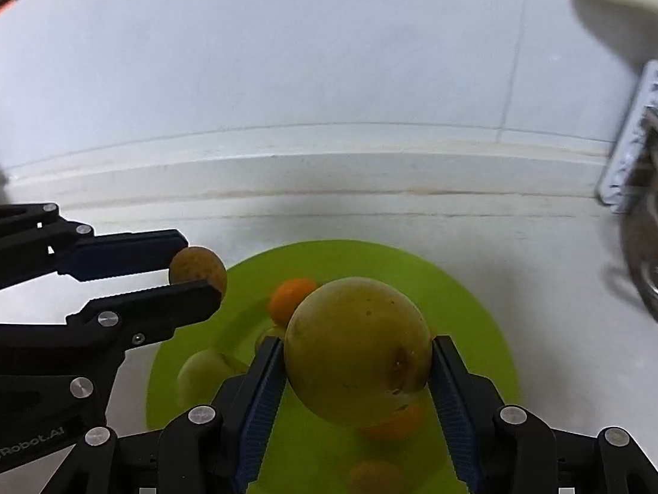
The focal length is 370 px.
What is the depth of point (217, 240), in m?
0.296
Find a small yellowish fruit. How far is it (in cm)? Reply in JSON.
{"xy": [375, 483], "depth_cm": 15.0}
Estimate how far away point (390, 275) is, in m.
0.250
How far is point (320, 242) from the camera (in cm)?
26.4
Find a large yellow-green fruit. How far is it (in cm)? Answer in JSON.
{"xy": [359, 348], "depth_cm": 9.5}
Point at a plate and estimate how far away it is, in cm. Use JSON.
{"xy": [471, 312], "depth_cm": 22.5}
